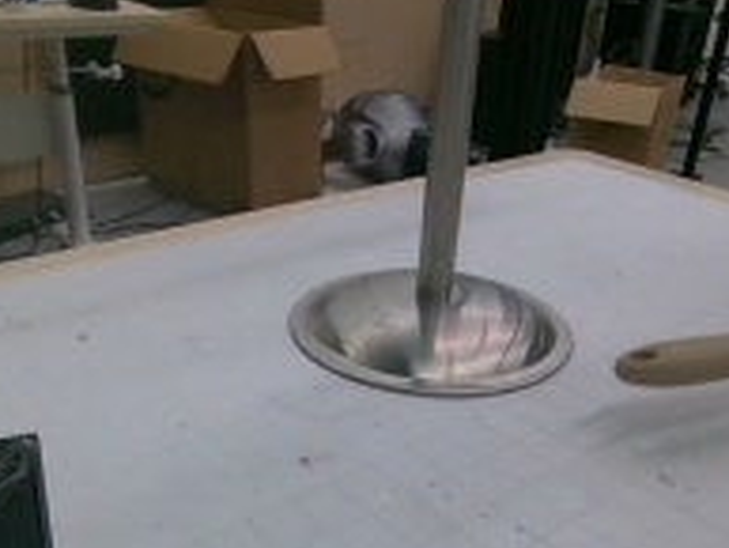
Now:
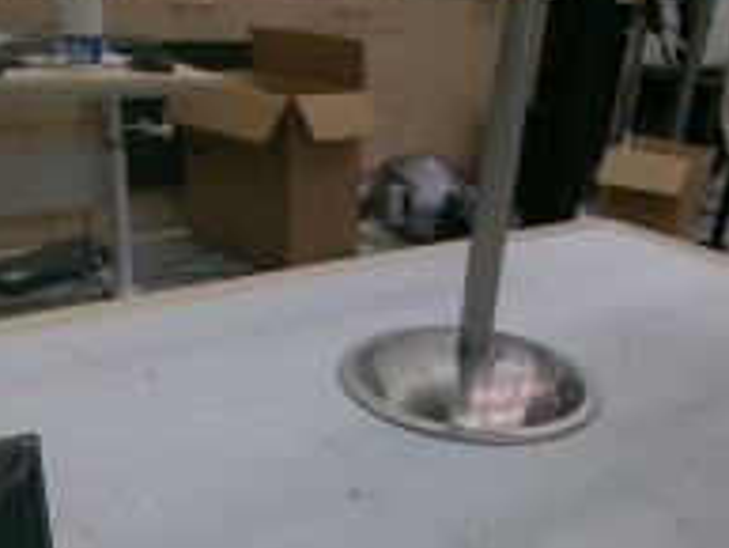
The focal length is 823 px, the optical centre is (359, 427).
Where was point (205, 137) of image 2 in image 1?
[159, 80]
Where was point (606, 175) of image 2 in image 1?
[574, 107]
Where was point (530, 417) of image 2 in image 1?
[498, 366]
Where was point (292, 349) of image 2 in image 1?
[239, 301]
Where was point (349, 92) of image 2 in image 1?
[307, 28]
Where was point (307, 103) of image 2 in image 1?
[264, 40]
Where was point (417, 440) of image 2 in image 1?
[374, 396]
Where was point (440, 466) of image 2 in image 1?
[399, 425]
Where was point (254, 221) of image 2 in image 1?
[214, 166]
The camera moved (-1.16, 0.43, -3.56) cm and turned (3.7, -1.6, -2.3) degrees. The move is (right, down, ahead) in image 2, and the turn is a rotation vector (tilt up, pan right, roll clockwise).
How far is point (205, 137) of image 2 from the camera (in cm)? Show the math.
Same point in image 1: (159, 80)
Lens distortion: small
Without the rotation = (159, 80) rotated by (-3.7, 1.6, 2.3) degrees = (200, 136)
Shift in x = 200 - 205 = -5 px, too small to triangulate
Depth: about 251.2 cm
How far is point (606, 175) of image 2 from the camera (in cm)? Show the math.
Same point in image 1: (574, 107)
Lens distortion: small
Without the rotation = (574, 107) rotated by (-3.7, 1.6, 2.3) degrees = (605, 174)
Shift in x = 605 - 606 = -1 px, too small to triangulate
Depth: about 265.5 cm
